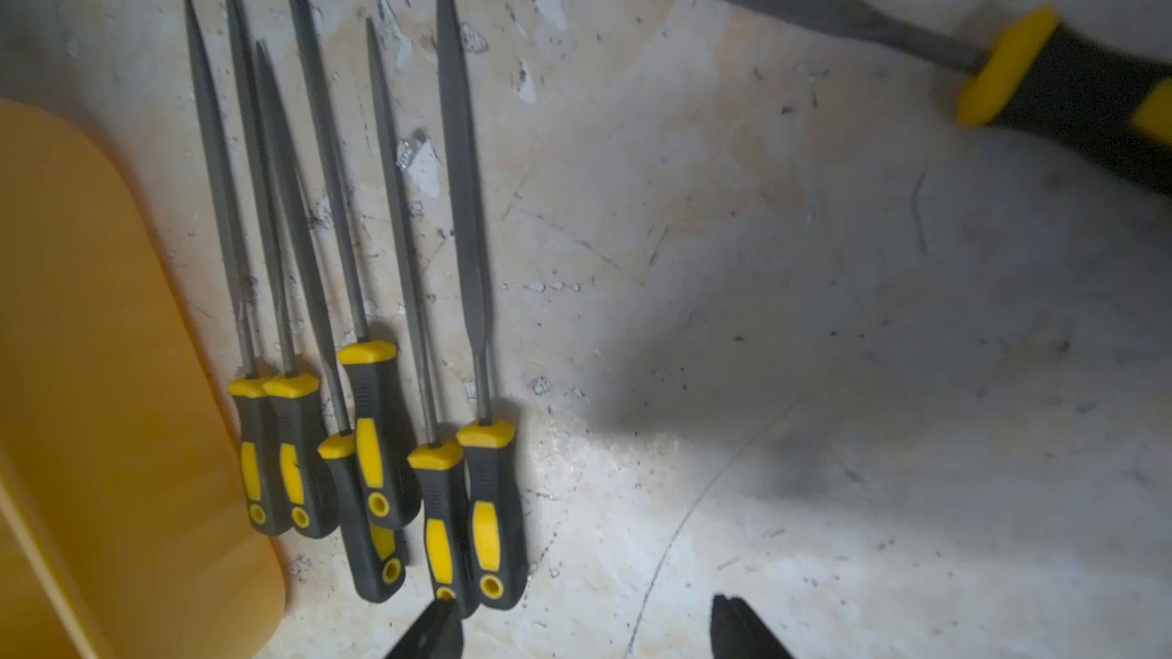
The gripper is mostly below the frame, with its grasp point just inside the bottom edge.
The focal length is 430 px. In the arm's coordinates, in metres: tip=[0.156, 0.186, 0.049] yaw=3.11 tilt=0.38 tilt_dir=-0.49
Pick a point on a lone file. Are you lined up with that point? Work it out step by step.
Lone file: pixel (1073, 87)
Where the gripper would land: (631, 513)
Error right in the picture ≈ 0.073 m
Error up in the picture ≈ 0.100 m
Picture right, in the arm's axes = (cos(yaw), sin(yaw)) = (cos(3.11), sin(3.11)) = (-1.000, 0.032)
Picture up, in the arm's axes = (-sin(yaw), cos(yaw)) = (-0.032, -1.000)
Move = error right * picture right + error up * picture up = 0.073 * (-1.000, 0.032) + 0.100 * (-0.032, -1.000) = (-0.076, -0.098) m
Target = tip + move = (0.156, 0.186) + (-0.076, -0.098) = (0.080, 0.088) m
Length of the move = sqrt((-0.076)^2 + (-0.098)^2) = 0.124 m
Lined up (within 0.02 m)? 0.124 >= 0.02, so no
